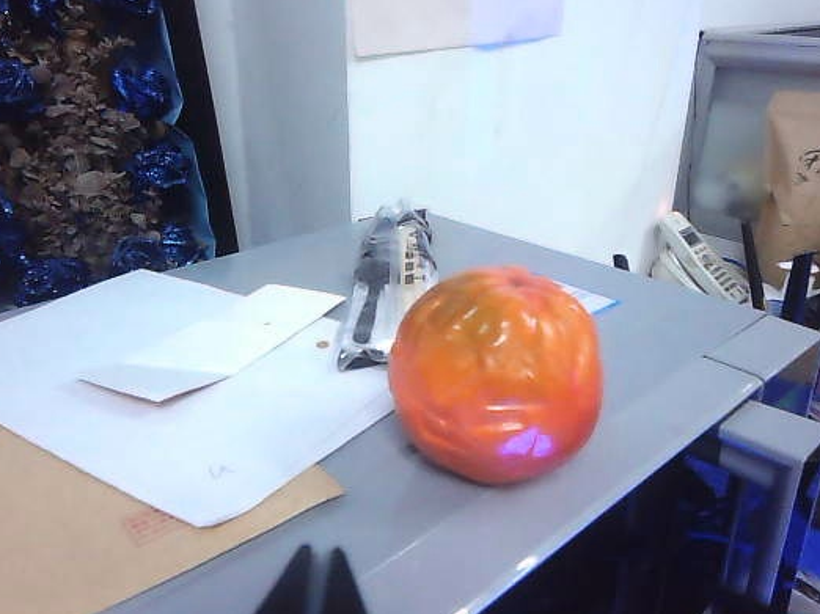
Input: The wrapped packet at (385,280) vs the brown envelope at (2,525), closer to tool tip?
Output: the brown envelope
Input: The gripper needs to line up with the orange at (495,374); what side-to-side move does that take?
Output: right: 42 mm
Input: Still short of the orange at (495,374) after the jaws advance 200 mm straight ahead?
Output: no
